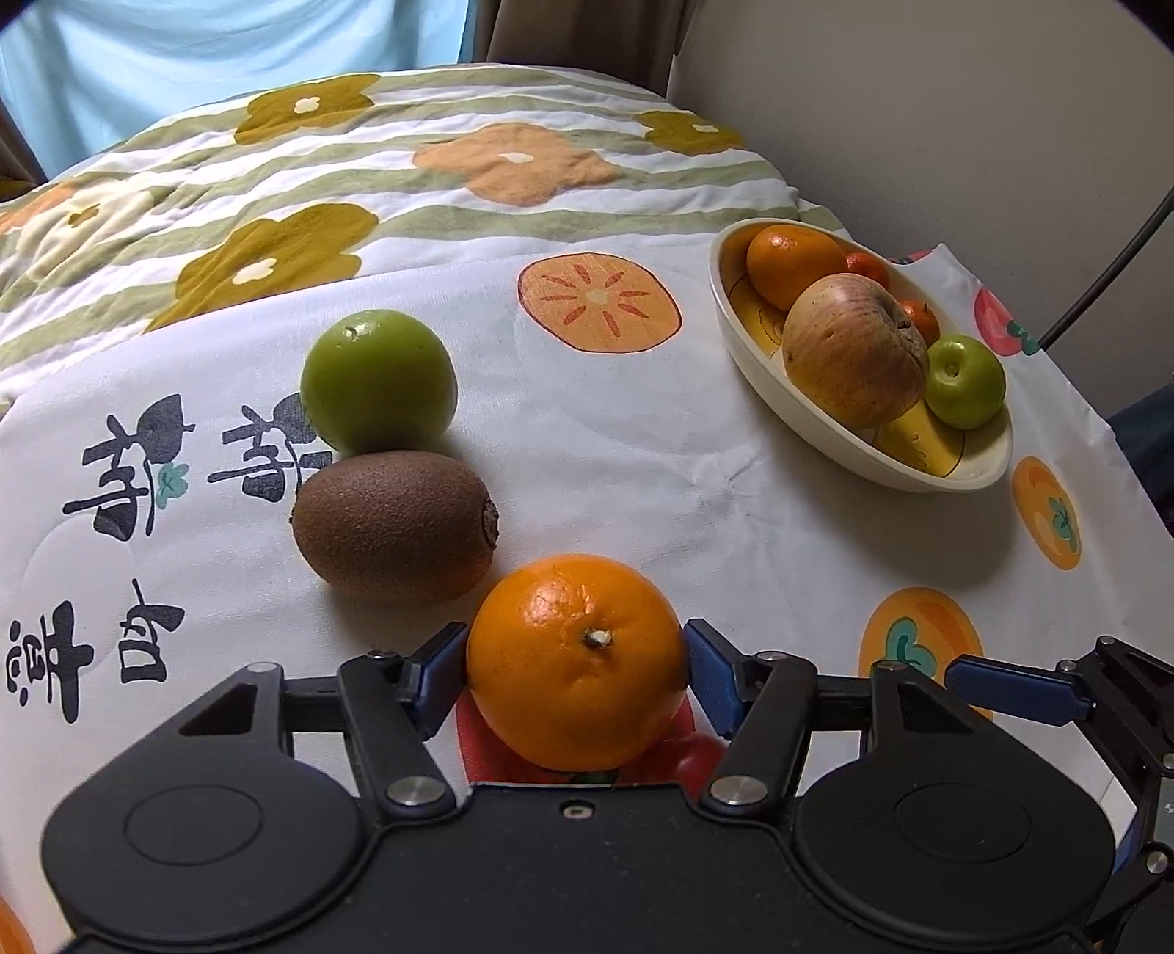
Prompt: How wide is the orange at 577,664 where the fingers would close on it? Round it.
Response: The breadth of the orange at 577,664 is about 0.05 m.

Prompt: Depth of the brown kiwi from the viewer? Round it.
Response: From where the picture was taken, the brown kiwi is about 0.15 m away.

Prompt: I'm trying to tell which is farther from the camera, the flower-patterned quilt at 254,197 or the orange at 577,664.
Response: Of the flower-patterned quilt at 254,197 and the orange at 577,664, the one sitting further away is the flower-patterned quilt.

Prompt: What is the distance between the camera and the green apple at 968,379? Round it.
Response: The green apple at 968,379 appears at a camera distance of 0.24 m.

